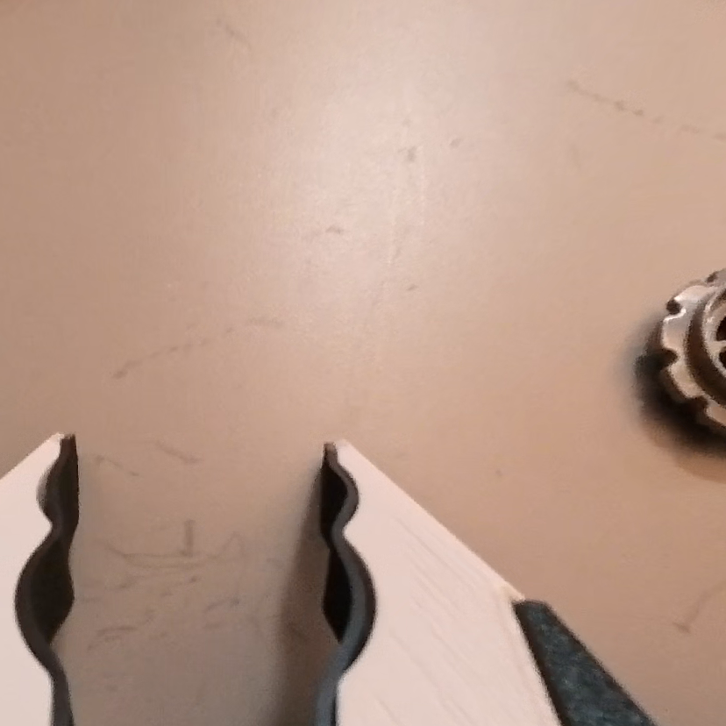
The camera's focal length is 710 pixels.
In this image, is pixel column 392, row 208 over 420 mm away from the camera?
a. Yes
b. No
b
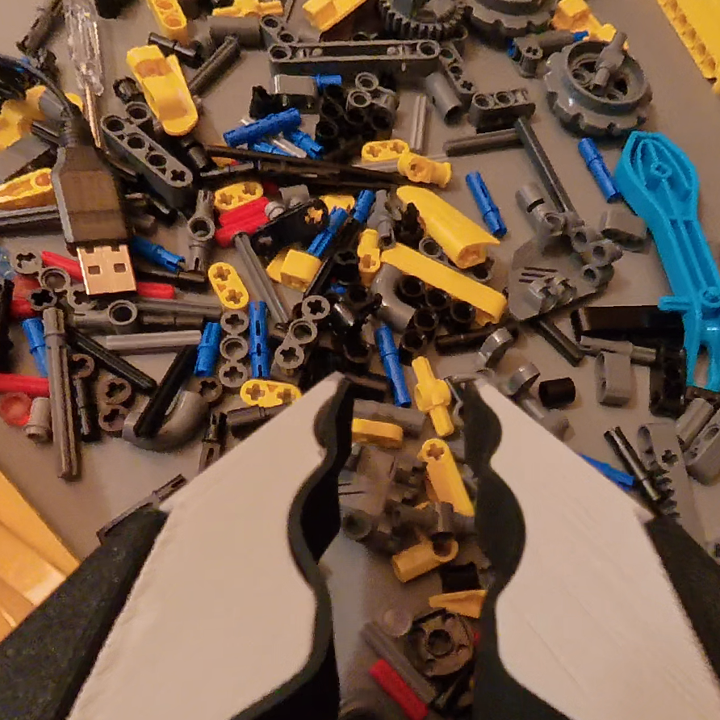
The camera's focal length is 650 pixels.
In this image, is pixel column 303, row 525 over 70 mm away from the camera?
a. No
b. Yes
b
